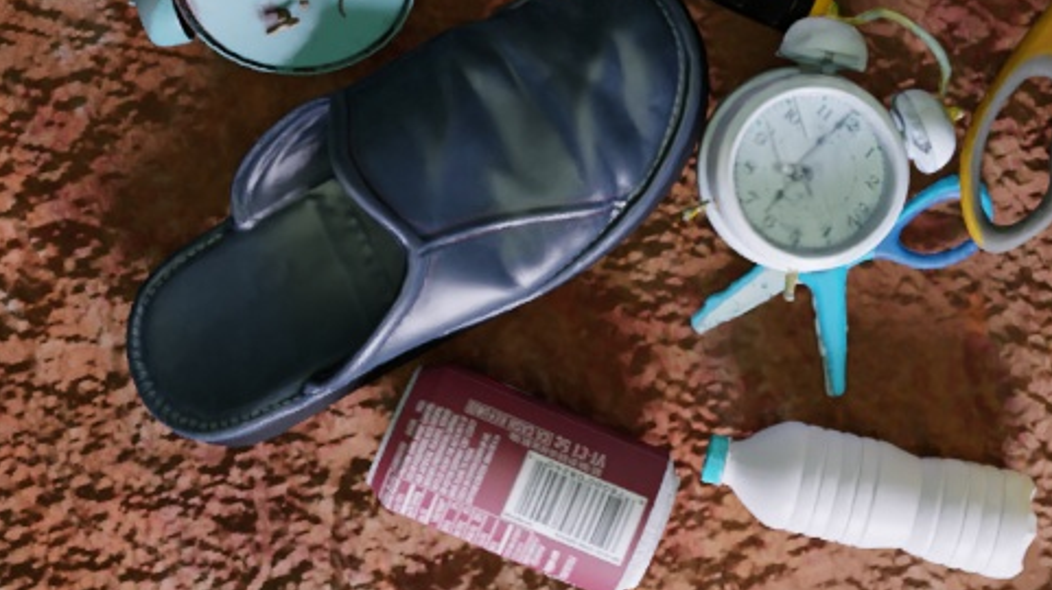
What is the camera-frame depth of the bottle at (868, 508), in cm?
82.4
